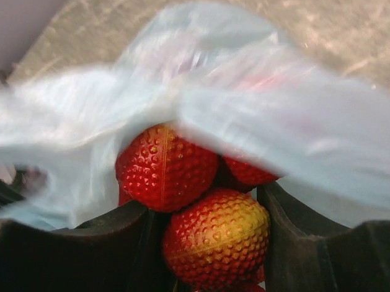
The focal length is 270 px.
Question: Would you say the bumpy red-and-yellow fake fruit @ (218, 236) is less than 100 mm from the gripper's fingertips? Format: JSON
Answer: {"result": true}

